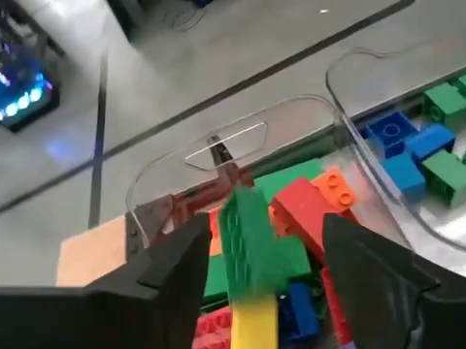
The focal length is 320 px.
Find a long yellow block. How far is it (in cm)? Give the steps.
Location: (255, 318)
Opposite edges: (232, 321), (277, 321)
Size in pixels = 277 - 232 = 45 px
Real size ≈ 2.7 cm
Distance from the camera = focal length * real size / size in pixels = 320 * 2.7 / 45 = 19.2 cm
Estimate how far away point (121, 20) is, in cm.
277.0
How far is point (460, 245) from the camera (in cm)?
23.5
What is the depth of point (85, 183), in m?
1.952
